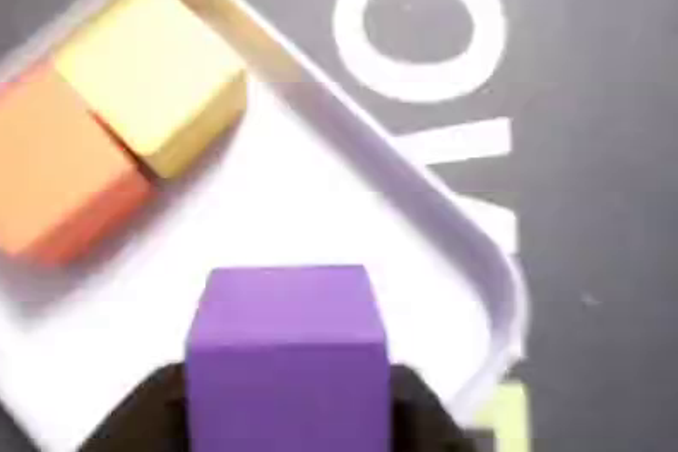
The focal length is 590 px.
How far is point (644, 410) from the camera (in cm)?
10.8
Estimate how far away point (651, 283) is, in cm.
11.1
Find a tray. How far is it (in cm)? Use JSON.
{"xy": [307, 184], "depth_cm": 11.2}
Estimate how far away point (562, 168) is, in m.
0.115
